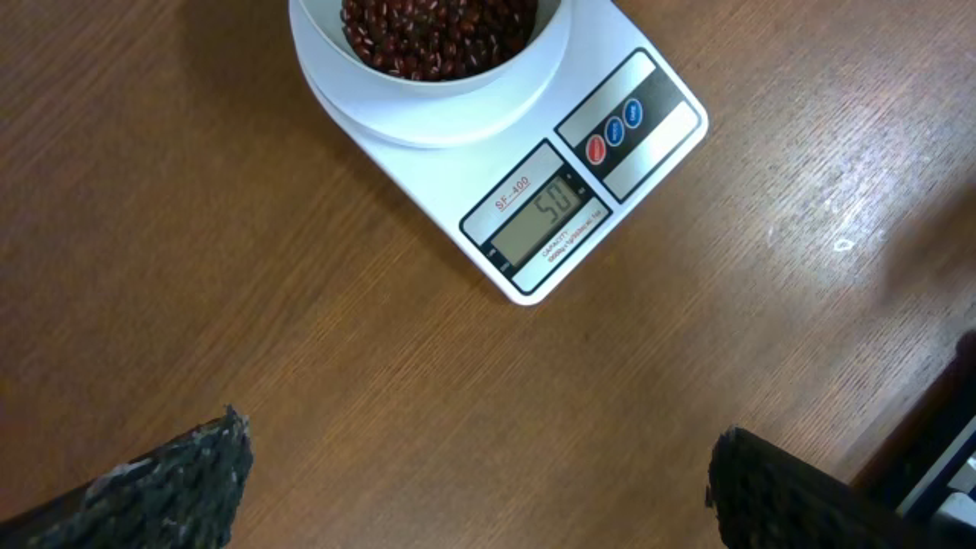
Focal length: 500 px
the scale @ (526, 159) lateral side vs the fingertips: Right.
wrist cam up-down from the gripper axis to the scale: Up 1 cm.
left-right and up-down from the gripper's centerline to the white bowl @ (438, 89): Left 2 cm, up 5 cm.
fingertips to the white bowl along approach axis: 15 cm.
